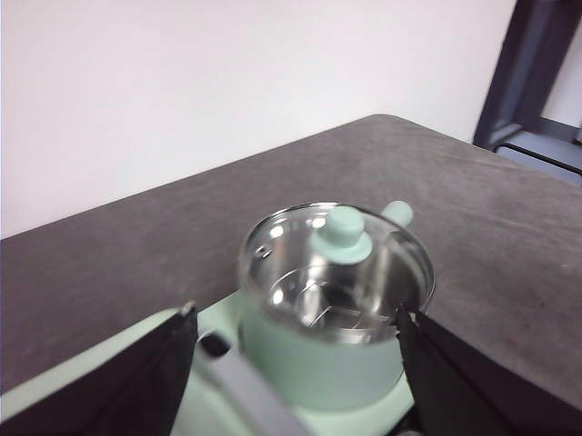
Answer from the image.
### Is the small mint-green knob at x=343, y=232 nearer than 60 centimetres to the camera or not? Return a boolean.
True

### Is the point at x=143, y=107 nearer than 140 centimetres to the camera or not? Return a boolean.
True

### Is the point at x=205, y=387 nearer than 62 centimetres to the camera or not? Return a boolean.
True

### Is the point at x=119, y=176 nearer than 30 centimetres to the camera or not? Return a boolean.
False

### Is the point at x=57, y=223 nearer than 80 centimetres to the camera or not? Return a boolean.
True

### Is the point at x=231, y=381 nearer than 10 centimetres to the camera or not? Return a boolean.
False

